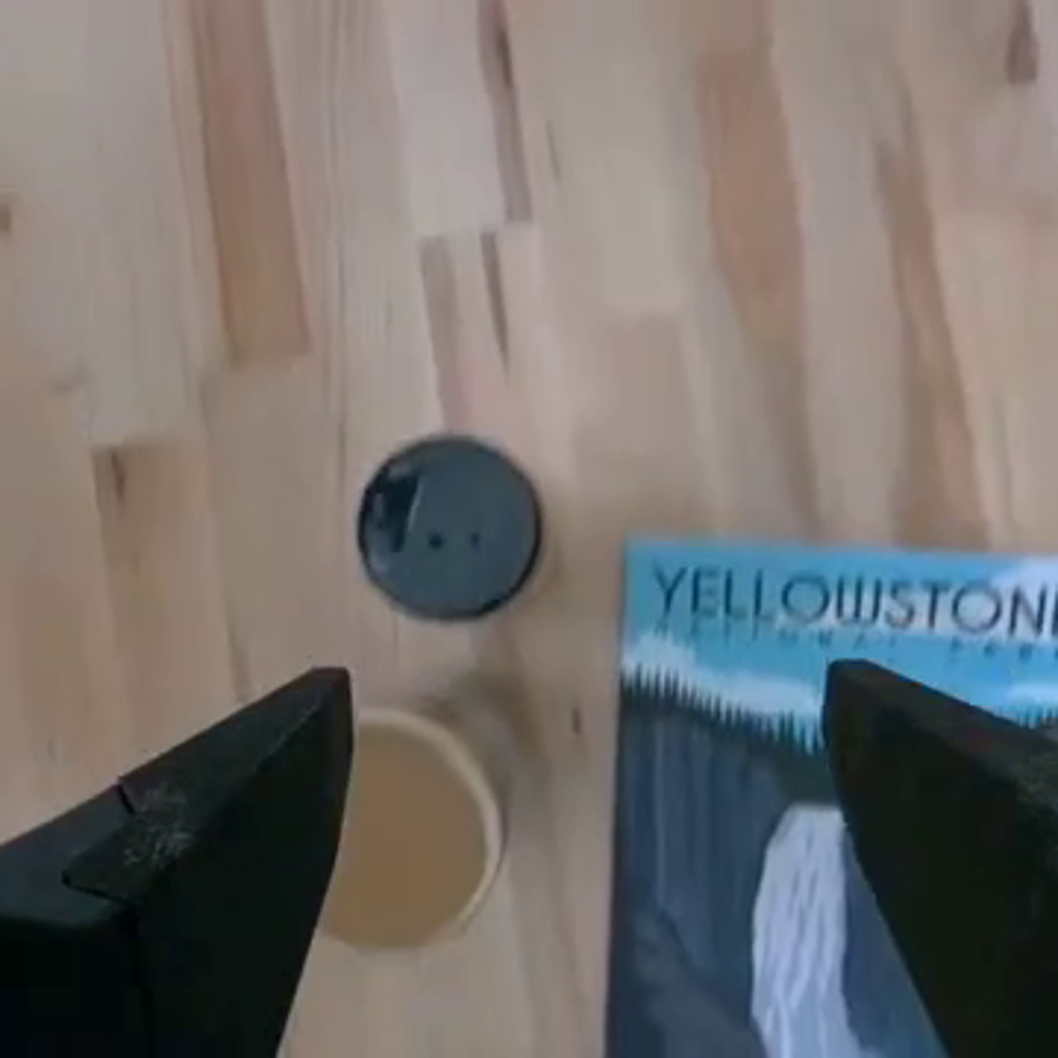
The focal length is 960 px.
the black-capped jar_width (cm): 4.4
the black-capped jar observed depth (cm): 22.4
